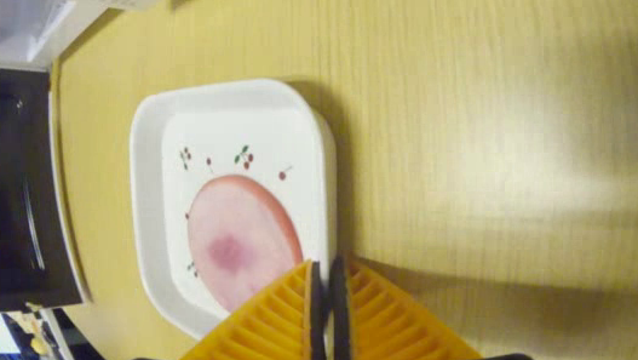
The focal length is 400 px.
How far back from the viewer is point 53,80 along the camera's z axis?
413 mm

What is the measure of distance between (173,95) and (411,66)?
12.4cm

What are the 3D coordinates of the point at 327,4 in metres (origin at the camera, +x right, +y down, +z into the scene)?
(0.004, -0.080, 0.142)

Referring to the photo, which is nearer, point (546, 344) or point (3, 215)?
point (546, 344)

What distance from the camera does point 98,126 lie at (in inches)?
12.20

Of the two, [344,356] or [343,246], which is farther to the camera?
[343,246]

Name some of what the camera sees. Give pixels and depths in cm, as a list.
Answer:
- plate [166, 153]: 22.1 cm

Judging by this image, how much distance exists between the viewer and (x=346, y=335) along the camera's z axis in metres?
0.101

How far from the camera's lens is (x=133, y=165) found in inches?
8.42

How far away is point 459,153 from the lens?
0.120 meters

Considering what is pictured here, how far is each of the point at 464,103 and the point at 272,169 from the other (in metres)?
0.086

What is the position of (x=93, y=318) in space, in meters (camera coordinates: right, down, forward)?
(-0.293, 0.226, 0.427)

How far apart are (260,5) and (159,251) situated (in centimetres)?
17.5

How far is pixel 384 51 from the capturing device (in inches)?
5.12

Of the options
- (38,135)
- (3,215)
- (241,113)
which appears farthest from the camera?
(38,135)

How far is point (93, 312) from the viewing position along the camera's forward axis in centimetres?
41.9

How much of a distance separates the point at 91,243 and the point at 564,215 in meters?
0.418

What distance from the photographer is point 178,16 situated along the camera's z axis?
0.211 metres
